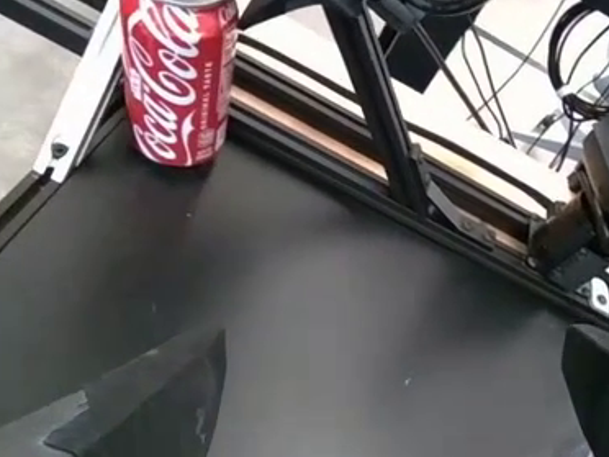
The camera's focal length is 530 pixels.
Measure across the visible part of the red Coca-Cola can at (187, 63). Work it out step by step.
True span: about 6.6 cm
Opposite edges: (123, 63), (233, 63)
Apparent span = 233 - 123 = 110 px
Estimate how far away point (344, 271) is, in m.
0.392
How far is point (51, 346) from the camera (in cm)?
28.5
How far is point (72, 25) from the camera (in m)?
0.390
